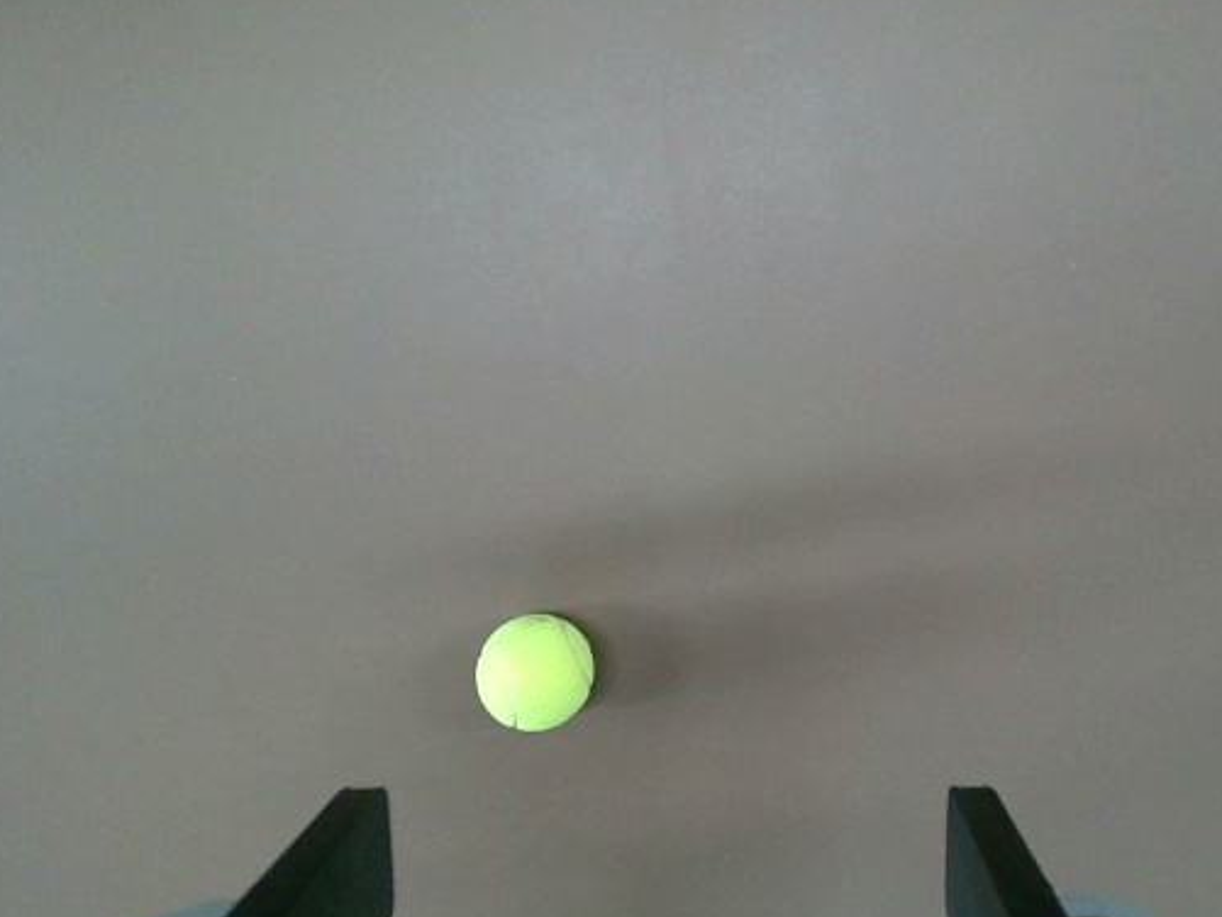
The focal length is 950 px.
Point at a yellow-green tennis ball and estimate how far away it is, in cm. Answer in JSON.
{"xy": [537, 659], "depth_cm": 52.9}
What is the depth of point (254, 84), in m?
0.53
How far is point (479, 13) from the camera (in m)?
0.53
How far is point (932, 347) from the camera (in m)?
0.56
